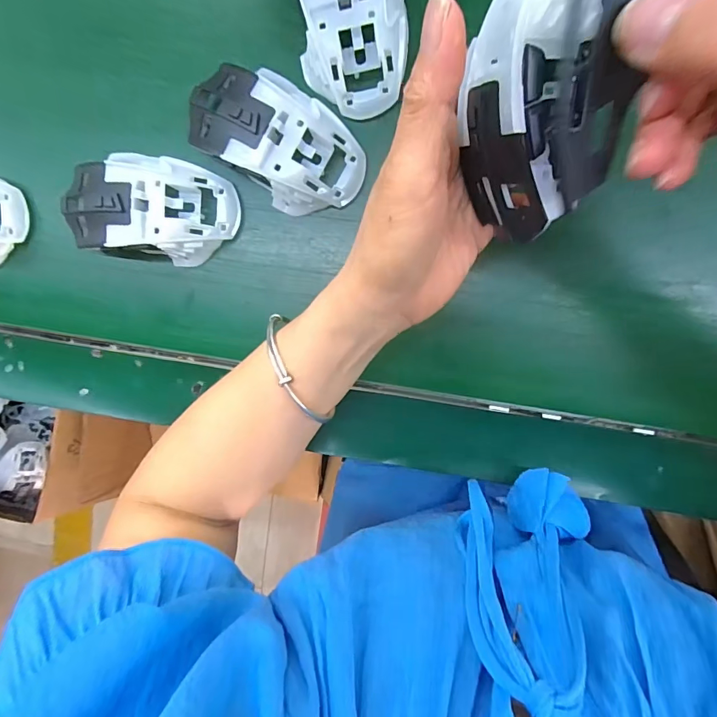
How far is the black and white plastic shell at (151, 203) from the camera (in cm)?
28.6
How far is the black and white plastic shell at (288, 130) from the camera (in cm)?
27.2
